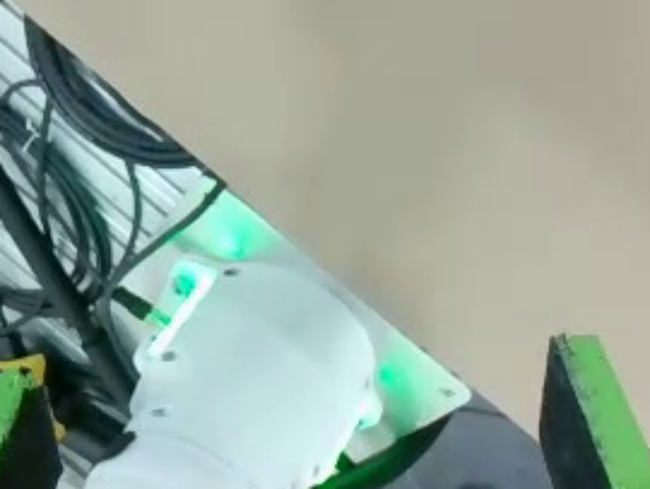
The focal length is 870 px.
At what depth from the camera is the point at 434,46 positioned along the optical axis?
0.292 m

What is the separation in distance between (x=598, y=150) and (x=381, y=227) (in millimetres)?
96

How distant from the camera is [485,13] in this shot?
0.908 feet

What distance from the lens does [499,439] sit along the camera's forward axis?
1840mm

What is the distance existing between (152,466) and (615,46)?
346 millimetres

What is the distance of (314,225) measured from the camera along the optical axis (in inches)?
14.33

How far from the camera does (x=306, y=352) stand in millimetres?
564

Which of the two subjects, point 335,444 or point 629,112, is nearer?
point 629,112

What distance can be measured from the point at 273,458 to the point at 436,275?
0.699ft

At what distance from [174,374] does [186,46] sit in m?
0.262

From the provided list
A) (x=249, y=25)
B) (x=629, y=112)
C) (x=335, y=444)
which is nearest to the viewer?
(x=629, y=112)

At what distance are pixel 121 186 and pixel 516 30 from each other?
0.398 metres

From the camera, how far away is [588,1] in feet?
0.856

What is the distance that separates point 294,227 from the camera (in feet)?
1.207

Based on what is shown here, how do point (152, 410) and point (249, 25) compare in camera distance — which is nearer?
point (249, 25)

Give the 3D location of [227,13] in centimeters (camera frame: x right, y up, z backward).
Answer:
(-3.6, 8.6, -31.4)

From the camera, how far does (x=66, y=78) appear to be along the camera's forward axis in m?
0.554

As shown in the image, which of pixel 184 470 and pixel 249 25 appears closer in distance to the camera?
pixel 249 25

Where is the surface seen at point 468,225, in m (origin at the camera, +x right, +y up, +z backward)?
(0.055, 0.007, -0.334)

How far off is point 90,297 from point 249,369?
0.208 m

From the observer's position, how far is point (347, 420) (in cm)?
58.9

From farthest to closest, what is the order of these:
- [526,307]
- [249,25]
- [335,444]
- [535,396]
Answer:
[335,444]
[535,396]
[526,307]
[249,25]

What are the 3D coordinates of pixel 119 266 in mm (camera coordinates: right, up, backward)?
(-156, -18, -650)
